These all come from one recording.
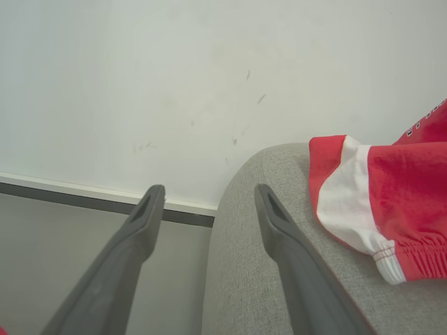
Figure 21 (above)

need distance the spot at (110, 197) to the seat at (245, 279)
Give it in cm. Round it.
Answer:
Around 46 centimeters.
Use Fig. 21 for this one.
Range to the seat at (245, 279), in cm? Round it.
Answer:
Around 17 centimeters.
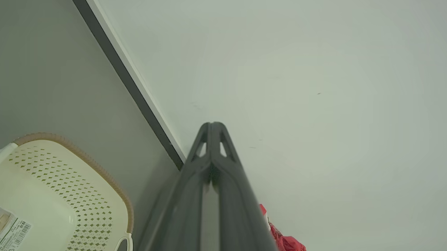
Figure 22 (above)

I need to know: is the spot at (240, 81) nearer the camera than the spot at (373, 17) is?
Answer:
No.
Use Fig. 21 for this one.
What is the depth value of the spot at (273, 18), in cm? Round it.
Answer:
Around 36 centimeters.
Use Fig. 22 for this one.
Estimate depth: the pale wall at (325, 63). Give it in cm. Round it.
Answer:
Around 57 centimeters.
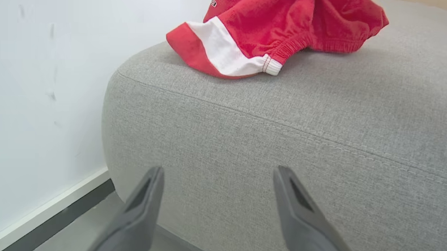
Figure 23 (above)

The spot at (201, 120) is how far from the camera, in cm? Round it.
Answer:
Around 31 centimeters.
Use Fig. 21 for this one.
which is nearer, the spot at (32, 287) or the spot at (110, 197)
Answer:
The spot at (32, 287).
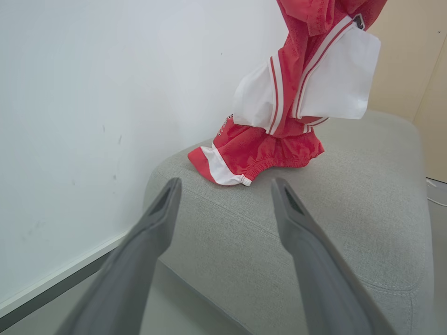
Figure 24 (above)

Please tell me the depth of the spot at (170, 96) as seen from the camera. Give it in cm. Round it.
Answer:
Around 65 centimeters.
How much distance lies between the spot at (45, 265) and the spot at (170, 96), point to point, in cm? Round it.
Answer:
Around 53 centimeters.
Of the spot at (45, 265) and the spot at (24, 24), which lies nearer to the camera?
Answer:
The spot at (24, 24).
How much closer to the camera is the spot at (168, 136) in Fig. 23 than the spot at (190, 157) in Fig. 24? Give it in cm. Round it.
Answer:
13 centimeters.
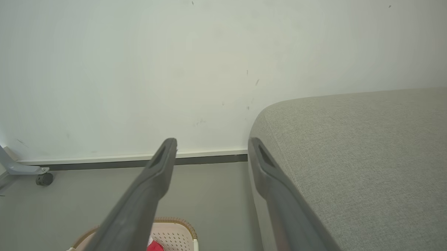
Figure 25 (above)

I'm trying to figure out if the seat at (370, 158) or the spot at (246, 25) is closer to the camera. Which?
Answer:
The seat at (370, 158).
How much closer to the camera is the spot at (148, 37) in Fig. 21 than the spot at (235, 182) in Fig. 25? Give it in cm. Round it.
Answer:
31 centimeters.
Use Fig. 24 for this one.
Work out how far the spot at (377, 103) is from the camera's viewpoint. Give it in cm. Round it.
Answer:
Around 132 centimeters.
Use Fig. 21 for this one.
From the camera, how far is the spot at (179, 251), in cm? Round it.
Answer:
Around 51 centimeters.
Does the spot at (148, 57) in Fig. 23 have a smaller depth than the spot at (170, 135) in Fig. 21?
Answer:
Yes.
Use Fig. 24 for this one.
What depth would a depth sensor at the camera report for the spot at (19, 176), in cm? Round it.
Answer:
Around 41 centimeters.
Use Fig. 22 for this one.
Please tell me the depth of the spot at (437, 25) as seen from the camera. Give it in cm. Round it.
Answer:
Around 48 centimeters.
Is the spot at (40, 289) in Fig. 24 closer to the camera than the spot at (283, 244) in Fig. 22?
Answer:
Yes.
